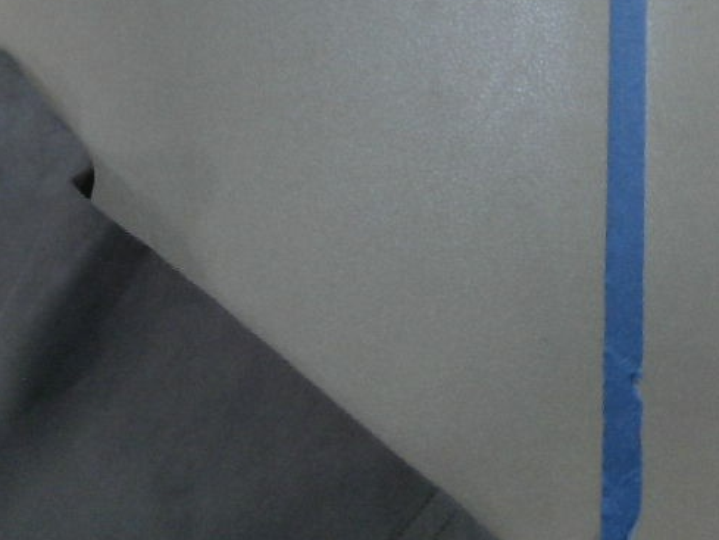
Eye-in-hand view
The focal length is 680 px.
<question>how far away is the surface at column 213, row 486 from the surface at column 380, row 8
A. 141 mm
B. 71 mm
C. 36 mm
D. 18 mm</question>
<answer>A. 141 mm</answer>
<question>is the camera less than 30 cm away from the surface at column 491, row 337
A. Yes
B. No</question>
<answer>A. Yes</answer>
